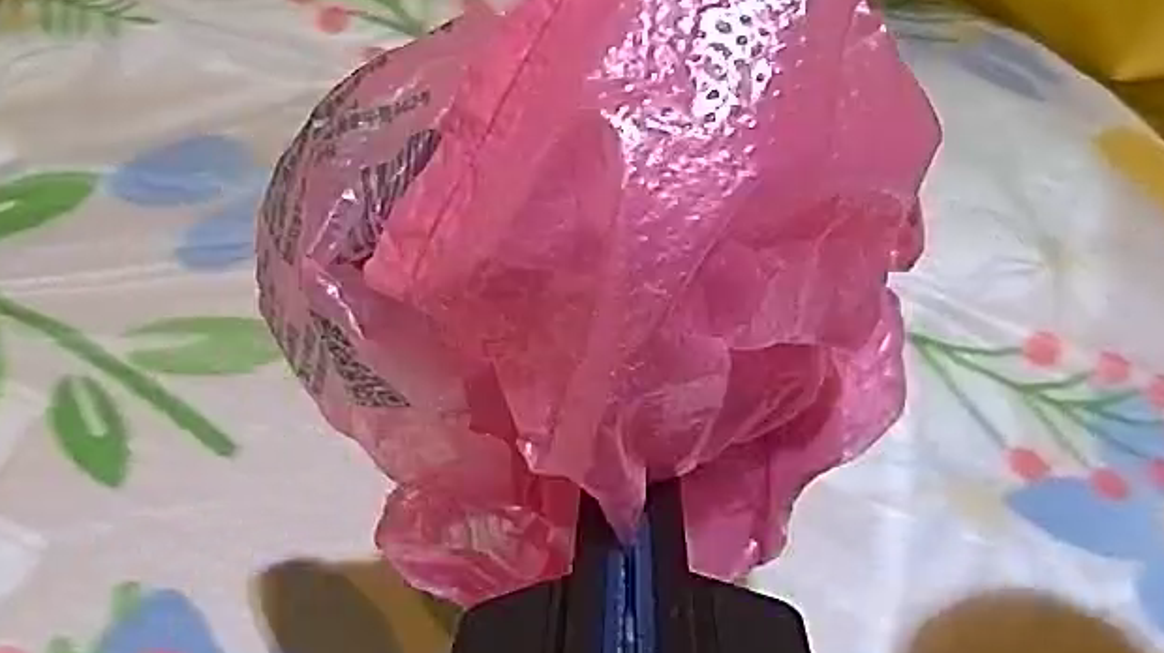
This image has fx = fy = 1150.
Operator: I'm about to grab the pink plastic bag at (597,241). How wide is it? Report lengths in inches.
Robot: I'd say 2.6 inches.
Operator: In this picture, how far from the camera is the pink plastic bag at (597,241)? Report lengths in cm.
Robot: 9.3 centimeters, roughly.
